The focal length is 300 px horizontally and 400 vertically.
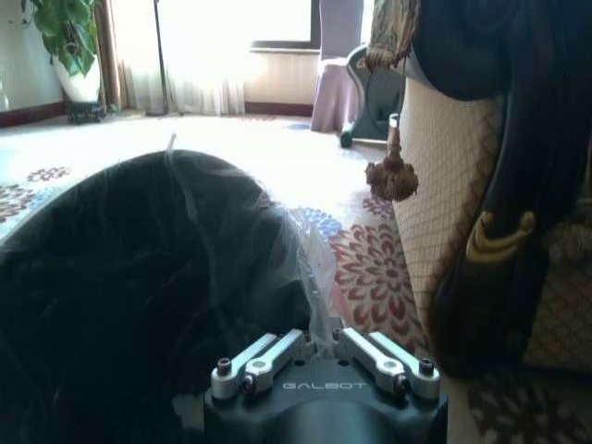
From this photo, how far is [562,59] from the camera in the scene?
459 millimetres

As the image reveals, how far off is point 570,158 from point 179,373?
2.053ft

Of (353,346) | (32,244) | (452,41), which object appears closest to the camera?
(353,346)

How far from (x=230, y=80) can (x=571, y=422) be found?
3074 millimetres

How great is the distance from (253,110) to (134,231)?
10.250 ft

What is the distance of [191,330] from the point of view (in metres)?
0.225

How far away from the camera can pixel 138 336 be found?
0.220m

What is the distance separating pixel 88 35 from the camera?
249.4cm

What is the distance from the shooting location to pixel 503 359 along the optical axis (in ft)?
2.107

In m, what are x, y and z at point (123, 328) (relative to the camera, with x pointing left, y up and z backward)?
(0.128, -0.054, -0.216)

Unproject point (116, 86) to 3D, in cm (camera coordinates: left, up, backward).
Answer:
(186.4, 107.6, -303.0)

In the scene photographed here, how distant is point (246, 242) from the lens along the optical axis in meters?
0.216

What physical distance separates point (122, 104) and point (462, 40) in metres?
3.512

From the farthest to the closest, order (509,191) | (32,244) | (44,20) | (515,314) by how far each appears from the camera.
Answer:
(44,20)
(515,314)
(509,191)
(32,244)

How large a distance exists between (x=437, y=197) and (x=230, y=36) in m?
2.788

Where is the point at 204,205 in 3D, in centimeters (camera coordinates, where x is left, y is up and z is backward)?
(6.9, 1.2, -21.9)

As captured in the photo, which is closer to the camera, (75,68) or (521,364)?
(521,364)

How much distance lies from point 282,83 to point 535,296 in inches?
111.45

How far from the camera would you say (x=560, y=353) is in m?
0.623

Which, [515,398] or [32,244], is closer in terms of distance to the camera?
[32,244]

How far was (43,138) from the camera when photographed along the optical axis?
7.312 ft

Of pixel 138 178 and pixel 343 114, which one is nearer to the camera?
pixel 138 178

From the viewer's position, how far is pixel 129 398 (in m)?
0.218
